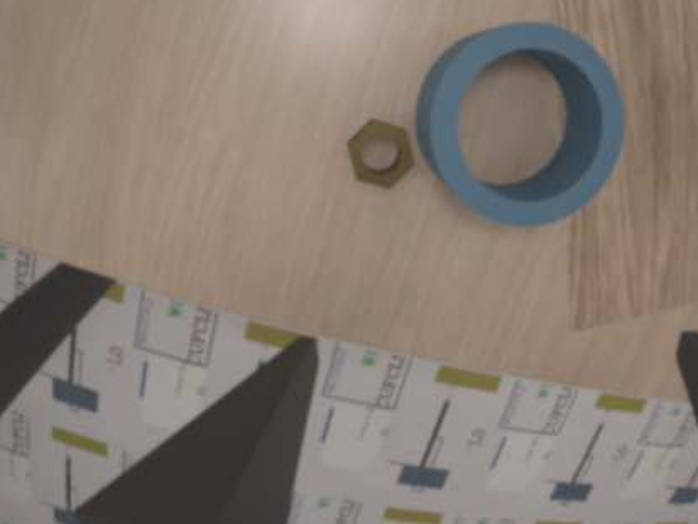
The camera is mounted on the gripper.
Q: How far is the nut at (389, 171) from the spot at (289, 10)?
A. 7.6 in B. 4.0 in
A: B. 4.0 in
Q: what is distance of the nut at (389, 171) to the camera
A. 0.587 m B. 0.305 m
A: B. 0.305 m
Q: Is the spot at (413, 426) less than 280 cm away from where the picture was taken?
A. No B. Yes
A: B. Yes
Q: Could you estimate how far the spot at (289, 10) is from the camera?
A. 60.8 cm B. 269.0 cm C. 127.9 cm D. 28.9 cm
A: D. 28.9 cm
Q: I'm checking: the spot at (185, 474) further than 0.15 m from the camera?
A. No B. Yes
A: A. No
